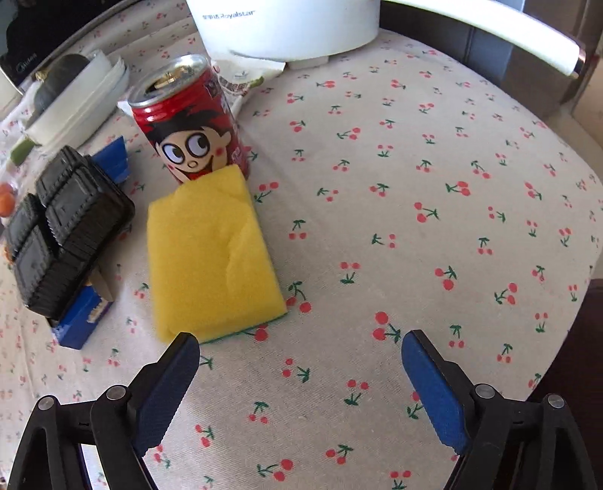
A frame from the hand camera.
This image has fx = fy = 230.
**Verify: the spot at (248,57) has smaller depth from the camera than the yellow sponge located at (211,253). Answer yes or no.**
no

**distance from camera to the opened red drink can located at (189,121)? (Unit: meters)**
0.118

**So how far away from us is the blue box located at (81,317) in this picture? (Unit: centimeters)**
13.6

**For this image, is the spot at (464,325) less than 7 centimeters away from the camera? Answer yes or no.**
no

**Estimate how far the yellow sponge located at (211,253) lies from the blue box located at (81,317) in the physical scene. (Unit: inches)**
4.6

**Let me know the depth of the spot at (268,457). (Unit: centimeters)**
11.1

